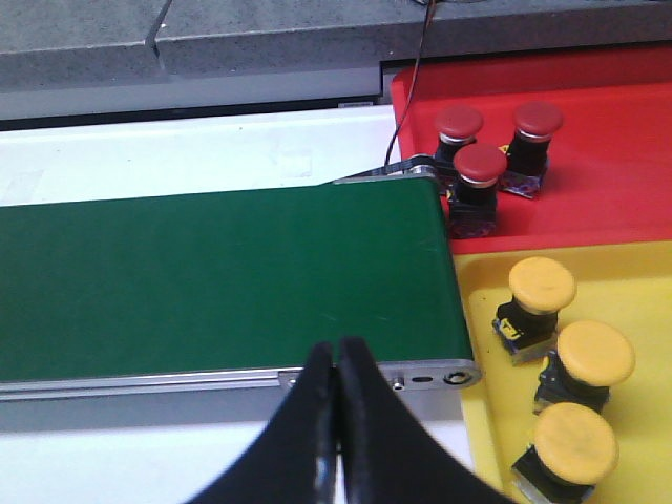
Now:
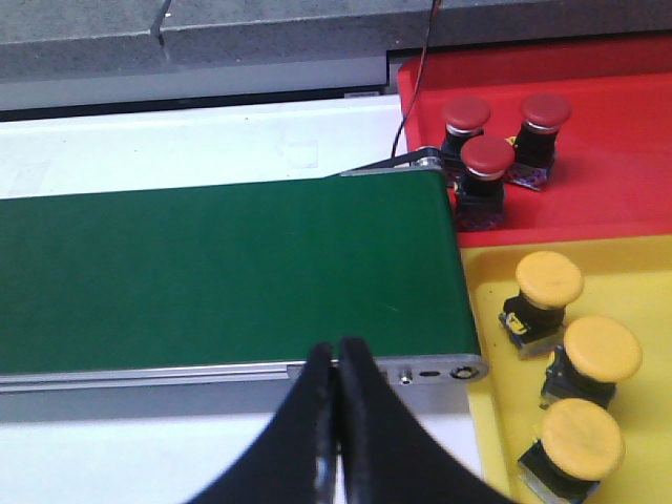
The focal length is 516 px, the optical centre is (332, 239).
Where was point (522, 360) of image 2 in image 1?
[515, 366]
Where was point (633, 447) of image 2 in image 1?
[628, 451]
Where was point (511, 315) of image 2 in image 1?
[505, 321]
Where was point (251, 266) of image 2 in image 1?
[243, 272]
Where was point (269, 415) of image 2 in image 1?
[261, 422]
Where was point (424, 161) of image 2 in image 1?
[418, 169]
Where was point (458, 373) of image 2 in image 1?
[451, 378]
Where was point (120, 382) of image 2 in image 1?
[109, 390]
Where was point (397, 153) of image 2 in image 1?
[390, 161]
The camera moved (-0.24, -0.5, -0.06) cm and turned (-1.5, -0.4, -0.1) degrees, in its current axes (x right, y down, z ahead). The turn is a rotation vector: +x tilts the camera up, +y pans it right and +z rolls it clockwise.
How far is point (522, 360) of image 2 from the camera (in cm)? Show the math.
Match in image 1: (515, 366)
Lens distortion: small
With the camera's turn undone = (515, 366) rotated by (1.5, 0.4, 0.1) degrees = (518, 352)
Shift in y = 352 - 360 = -8 px, too small to triangulate
Estimated depth: about 35.4 cm
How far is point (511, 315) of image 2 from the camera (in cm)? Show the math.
Match in image 1: (505, 321)
Lens distortion: small
With the camera's turn undone = (505, 321) rotated by (1.5, 0.4, 0.1) degrees = (508, 308)
Shift in y = 308 - 315 = -7 px, too small to triangulate
Estimated depth: about 33.6 cm
